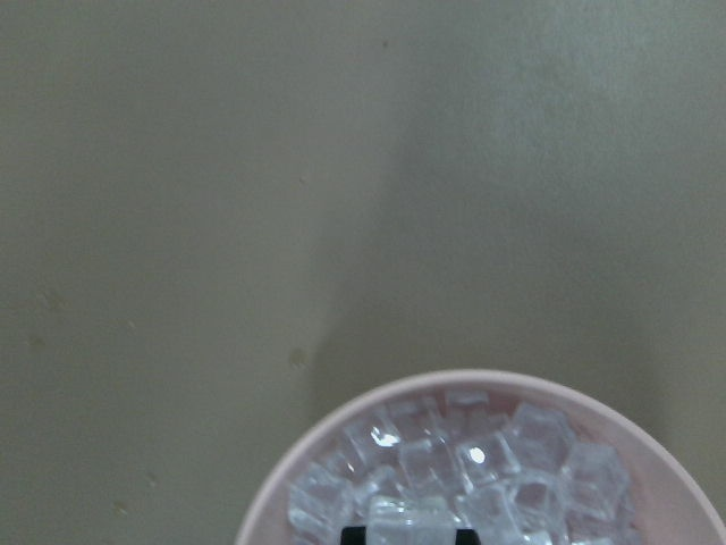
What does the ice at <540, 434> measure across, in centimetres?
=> 2.9 centimetres
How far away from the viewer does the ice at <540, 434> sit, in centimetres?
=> 23.9 centimetres
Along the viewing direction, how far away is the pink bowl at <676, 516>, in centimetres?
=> 21.2 centimetres
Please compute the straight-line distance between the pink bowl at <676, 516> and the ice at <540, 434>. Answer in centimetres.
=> 6.0 centimetres
